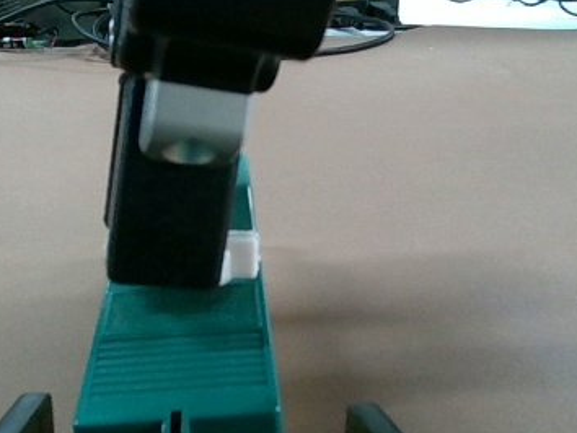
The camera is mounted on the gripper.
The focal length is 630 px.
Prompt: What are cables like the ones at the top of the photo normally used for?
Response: They are normally used to carry electrical power or signals between devices.

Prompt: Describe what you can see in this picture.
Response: A green ridged object with a small white part sits on a plain brown surface, with a black and silver part in front of it, gripper tips at the bottom edge and dark cables at the back.

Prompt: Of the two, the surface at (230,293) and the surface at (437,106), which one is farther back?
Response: the surface at (437,106)

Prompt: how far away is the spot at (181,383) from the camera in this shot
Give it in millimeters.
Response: roughly 135 mm

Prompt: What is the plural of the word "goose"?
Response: The plural of "goose" is "geese".

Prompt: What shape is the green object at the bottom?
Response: It is long and roughly rectangular, like a narrow box.

